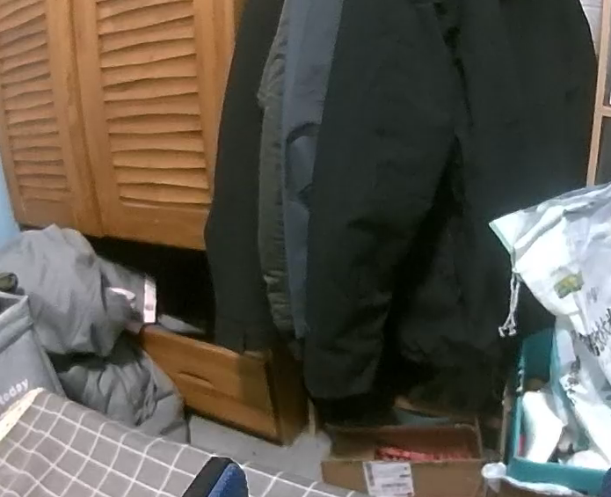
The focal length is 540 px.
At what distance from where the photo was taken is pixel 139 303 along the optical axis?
1.12m

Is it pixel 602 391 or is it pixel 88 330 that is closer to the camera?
pixel 602 391

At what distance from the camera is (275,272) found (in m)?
0.76

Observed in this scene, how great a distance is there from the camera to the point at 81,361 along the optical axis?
0.99m

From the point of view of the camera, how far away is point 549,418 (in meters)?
0.62

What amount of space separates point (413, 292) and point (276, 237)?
205 millimetres

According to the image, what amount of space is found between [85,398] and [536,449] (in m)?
0.82

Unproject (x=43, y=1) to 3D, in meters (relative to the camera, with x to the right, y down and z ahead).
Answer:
(-0.546, -0.501, 0.921)

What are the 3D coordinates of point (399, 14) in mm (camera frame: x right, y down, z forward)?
(98, -280, 598)

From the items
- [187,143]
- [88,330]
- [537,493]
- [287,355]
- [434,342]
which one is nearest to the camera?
[537,493]

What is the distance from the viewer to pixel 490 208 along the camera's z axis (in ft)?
2.08

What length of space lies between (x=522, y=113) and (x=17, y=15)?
1.03 metres

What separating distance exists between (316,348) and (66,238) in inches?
23.18

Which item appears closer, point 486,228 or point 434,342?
point 486,228

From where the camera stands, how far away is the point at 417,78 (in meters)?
0.61

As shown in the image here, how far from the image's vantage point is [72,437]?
0.62 metres

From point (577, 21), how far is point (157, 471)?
92.2cm

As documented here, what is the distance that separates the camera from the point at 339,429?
934 mm

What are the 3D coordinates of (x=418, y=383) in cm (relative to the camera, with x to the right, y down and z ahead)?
(21.3, 25.8, 100.0)

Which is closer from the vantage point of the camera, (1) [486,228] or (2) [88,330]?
(1) [486,228]

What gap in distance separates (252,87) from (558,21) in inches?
19.28

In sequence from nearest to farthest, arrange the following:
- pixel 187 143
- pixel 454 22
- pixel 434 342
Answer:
pixel 454 22 → pixel 434 342 → pixel 187 143

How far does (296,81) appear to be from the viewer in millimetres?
656
